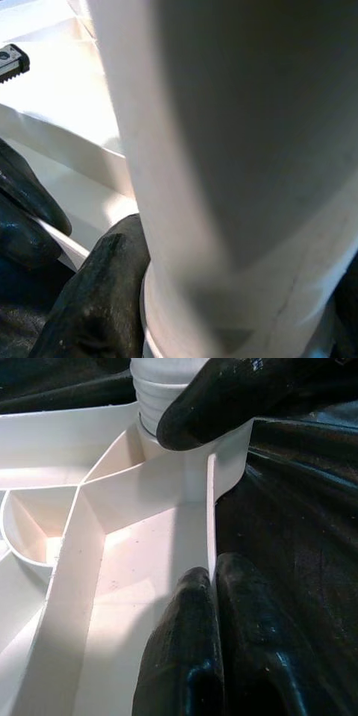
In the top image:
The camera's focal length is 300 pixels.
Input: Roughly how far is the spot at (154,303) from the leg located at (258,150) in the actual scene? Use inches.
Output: Approximately 1.5 in.
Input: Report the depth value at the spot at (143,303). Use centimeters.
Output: Around 6.4 cm.
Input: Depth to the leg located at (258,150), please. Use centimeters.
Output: 5.1 cm from the camera.
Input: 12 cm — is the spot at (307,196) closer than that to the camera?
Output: yep
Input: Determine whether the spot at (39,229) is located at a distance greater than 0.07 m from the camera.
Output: yep
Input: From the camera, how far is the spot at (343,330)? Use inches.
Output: The camera is 2.3 in from the spot at (343,330).
